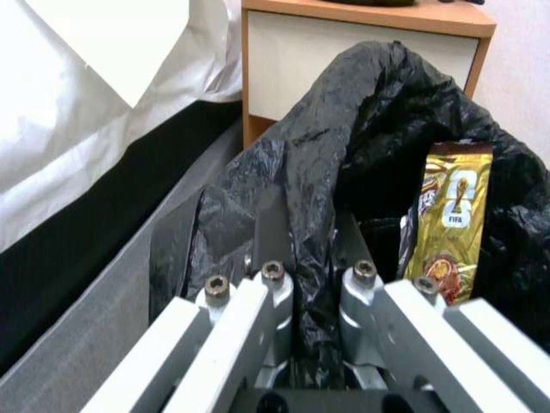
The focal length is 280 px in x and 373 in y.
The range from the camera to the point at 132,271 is 42.8 cm.
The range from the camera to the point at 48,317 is 34.4 cm.
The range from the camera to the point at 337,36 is 44.9 cm.
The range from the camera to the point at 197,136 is 57.7 cm.
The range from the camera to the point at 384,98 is 14.1 cm.
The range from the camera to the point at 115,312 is 39.7 cm.
